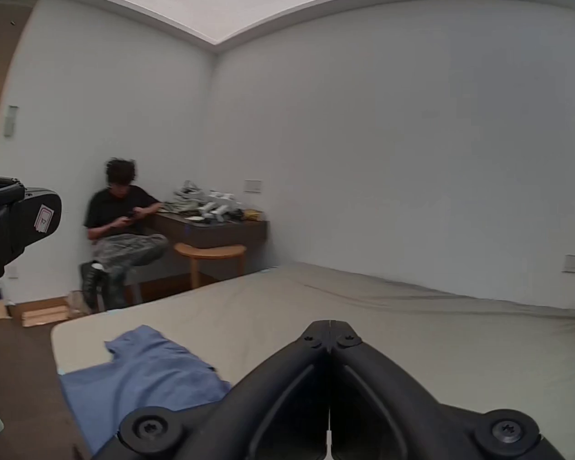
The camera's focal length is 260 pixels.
<question>So how far away from us is the surface at (132, 71) in this picture in cm? Roughly is fine. Number only.</question>
<answer>167</answer>
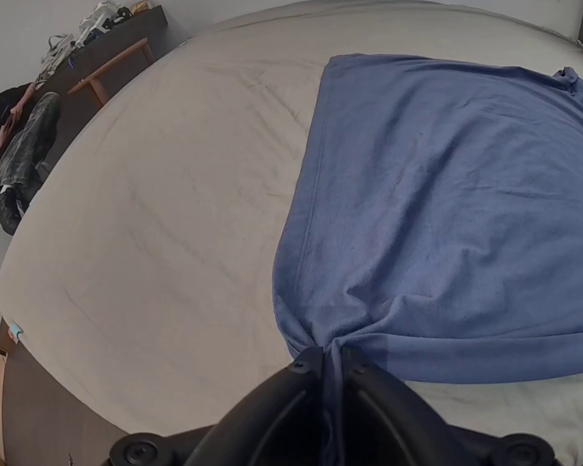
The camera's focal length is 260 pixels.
<question>So how far away from us is the surface at (287, 70) in this picture in cm? Roughly is fine. Number only.</question>
<answer>42</answer>
